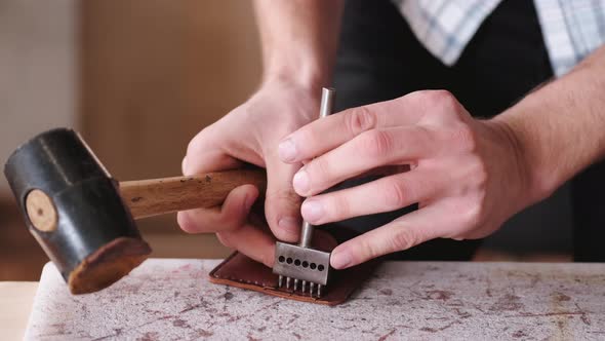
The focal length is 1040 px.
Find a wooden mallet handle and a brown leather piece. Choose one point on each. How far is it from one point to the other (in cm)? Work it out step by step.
Wooden mallet handle: at (186, 191), depth ≈ 65.9 cm
Brown leather piece: at (269, 279), depth ≈ 68.6 cm
Difference across the image ≈ 7.9 cm
Depth difference = 68.6 − 65.9 = 2.7 cm
Straight-line distance = √(difference across the image² + depth difference²) = √(7.9² + 2.7²) = 8.3 cm
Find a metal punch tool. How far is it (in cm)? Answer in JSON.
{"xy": [304, 254], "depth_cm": 66.8}
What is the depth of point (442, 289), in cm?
69.1
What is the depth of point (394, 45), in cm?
88.0
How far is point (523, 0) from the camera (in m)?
0.826
